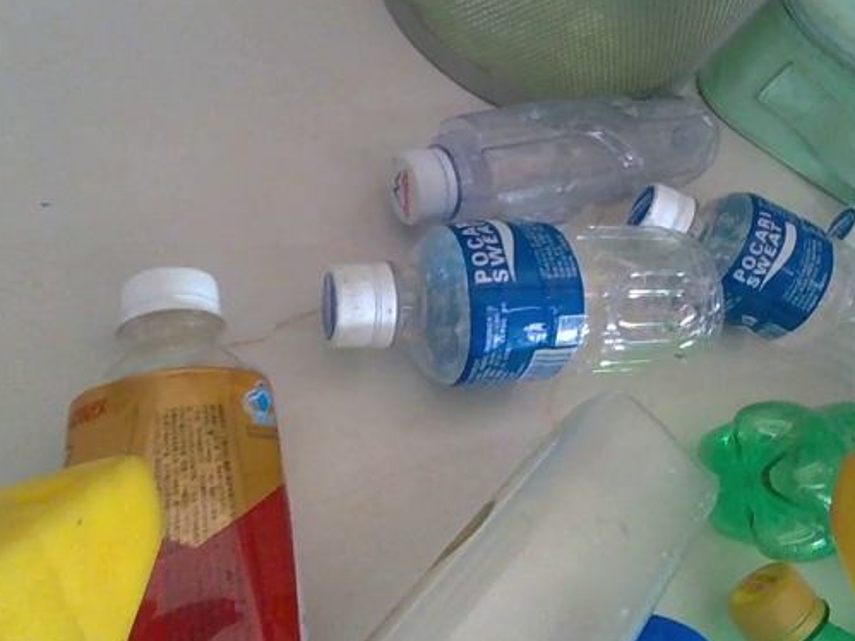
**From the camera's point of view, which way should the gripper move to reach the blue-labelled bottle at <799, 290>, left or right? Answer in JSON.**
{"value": "right"}

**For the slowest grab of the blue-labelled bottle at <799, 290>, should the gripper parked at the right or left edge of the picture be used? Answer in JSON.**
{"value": "left"}

